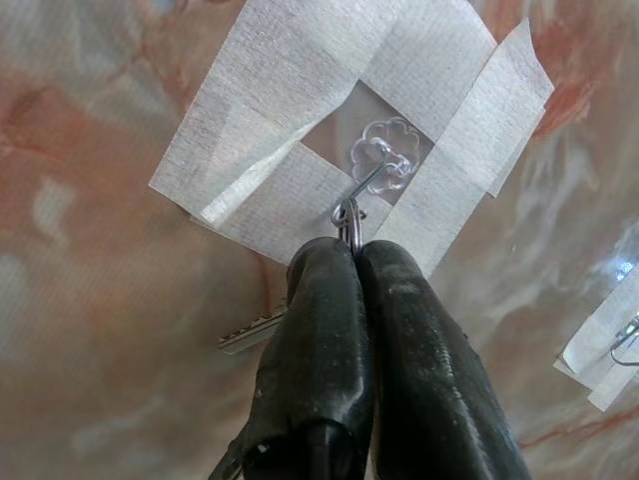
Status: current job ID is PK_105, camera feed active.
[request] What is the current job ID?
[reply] The current job ID is PK_105.
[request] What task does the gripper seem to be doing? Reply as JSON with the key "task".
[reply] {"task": "hanging a key by its ring on a hook, or taking it off"}
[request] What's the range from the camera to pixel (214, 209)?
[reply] roughly 10.7 centimetres
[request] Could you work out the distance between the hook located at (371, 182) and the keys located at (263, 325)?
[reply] roughly 5.6 centimetres
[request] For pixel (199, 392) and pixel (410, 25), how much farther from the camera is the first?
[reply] roughly 2.1 centimetres
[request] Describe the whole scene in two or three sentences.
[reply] Two dark gripper fingers hold a metal ring with a key at a metal hook on a clear, flower-shaped base. Pale strips of tape surround the base on a marble-patterned surface in reddish-brown and grey. Part of another taped hook shows at the right edge.
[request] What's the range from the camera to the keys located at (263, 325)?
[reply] roughly 12.6 centimetres
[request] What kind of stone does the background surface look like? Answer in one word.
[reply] Marble
